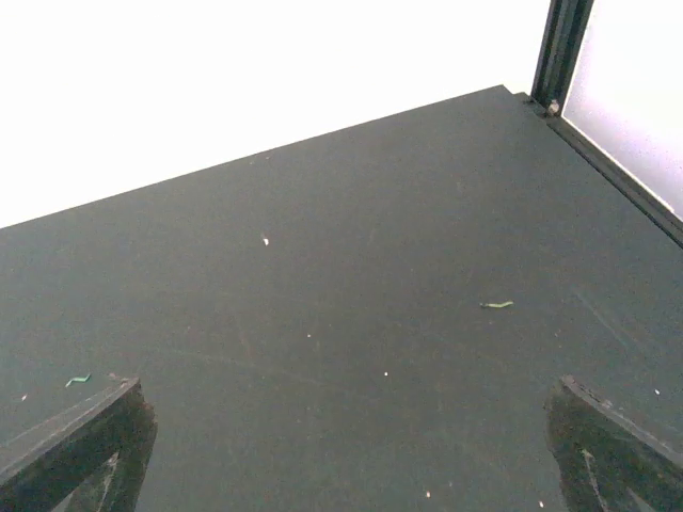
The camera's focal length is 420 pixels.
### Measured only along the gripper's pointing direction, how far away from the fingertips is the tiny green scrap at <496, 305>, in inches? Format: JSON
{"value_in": 7.6}

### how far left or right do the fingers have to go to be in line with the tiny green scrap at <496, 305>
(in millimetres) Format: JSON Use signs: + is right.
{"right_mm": 112}

